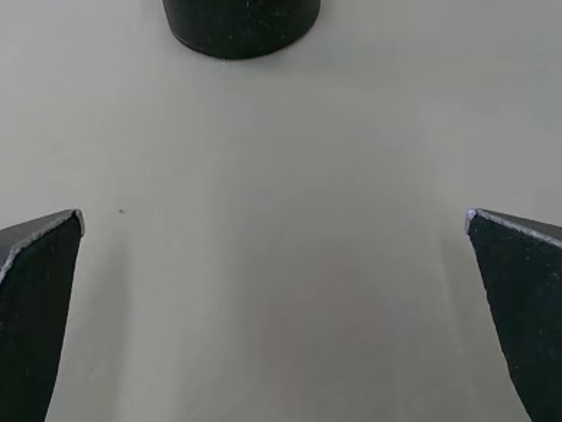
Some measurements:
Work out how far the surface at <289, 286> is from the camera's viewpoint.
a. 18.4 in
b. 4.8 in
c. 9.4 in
b. 4.8 in
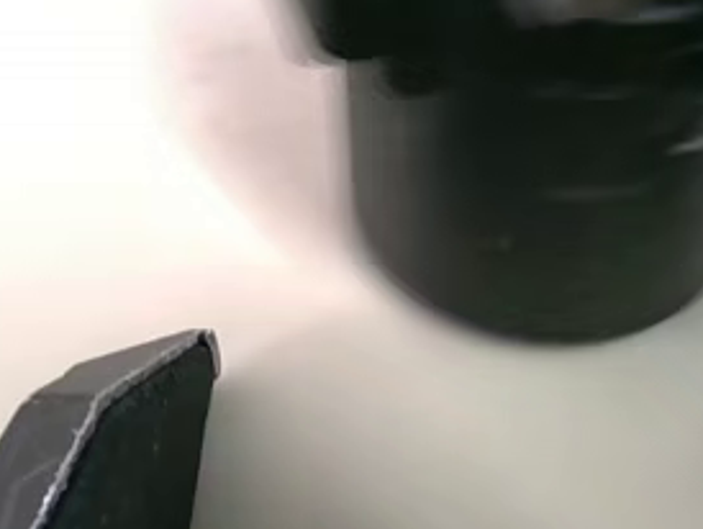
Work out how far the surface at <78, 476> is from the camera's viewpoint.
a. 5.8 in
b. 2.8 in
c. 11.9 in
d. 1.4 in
b. 2.8 in
